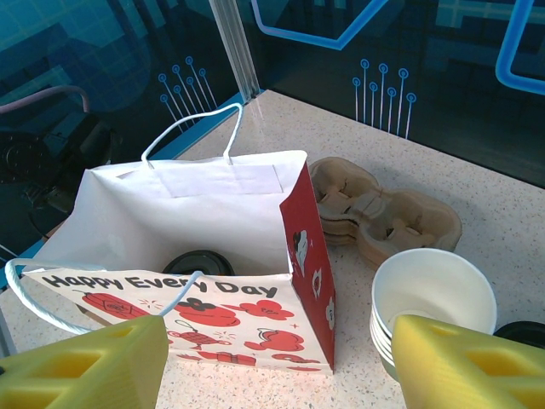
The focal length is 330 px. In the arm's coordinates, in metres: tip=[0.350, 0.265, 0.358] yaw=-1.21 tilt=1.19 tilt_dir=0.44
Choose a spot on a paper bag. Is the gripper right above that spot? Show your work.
Paper bag: at (213, 214)
Where the gripper would land: below the picture
Error right in the picture: about -0.100 m
Error up in the picture: about 0.192 m
Picture right, in the arm's axes = (cos(yaw), sin(yaw)) = (cos(-1.21), sin(-1.21)) = (0.353, -0.936)
Picture up, in the arm's axes = (-sin(yaw), cos(yaw)) = (0.936, 0.353)
Move = error right * picture right + error up * picture up = -0.100 * (0.353, -0.936) + 0.192 * (0.936, 0.353) = (0.144, 0.161) m
New position = tip + move = (0.350, 0.265) + (0.144, 0.161) = (0.494, 0.426) m
Distance to move = sqrt(0.144^2 + 0.161^2) = 0.216 m
Lined up (within 0.02 m)? 0.216 >= 0.02, so no
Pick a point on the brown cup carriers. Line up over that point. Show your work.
Brown cup carriers: at (387, 216)
Where the gripper would land: below the picture
Error right in the picture: about 0.092 m
Error up in the picture: about 0.239 m
Picture right, in the arm's axes = (cos(yaw), sin(yaw)) = (cos(-1.21), sin(-1.21)) = (0.353, -0.936)
Picture up, in the arm's axes = (-sin(yaw), cos(yaw)) = (0.936, 0.353)
Move = error right * picture right + error up * picture up = 0.092 * (0.353, -0.936) + 0.239 * (0.936, 0.353) = (0.256, -0.002) m
New position = tip + move = (0.350, 0.265) + (0.256, -0.002) = (0.606, 0.263) m
Distance to move = sqrt(0.256^2 + (-0.002)^2) = 0.256 m
Lined up to begin with (within 0.02 m)? 0.256 >= 0.02, so no
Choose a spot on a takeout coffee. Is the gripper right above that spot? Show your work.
Takeout coffee: at (197, 263)
Where the gripper would land: below the picture
Error right in the picture: about -0.135 m
Error up in the picture: about 0.170 m
Picture right, in the arm's axes = (cos(yaw), sin(yaw)) = (cos(-1.21), sin(-1.21)) = (0.353, -0.936)
Picture up, in the arm's axes = (-sin(yaw), cos(yaw)) = (0.936, 0.353)
Move = error right * picture right + error up * picture up = -0.135 * (0.353, -0.936) + 0.170 * (0.936, 0.353) = (0.111, 0.186) m
New position = tip + move = (0.350, 0.265) + (0.111, 0.186) = (0.461, 0.451) m
Distance to move = sqrt(0.111^2 + 0.186^2) = 0.217 m
Lined up (within 0.02 m)? 0.217 >= 0.02, so no
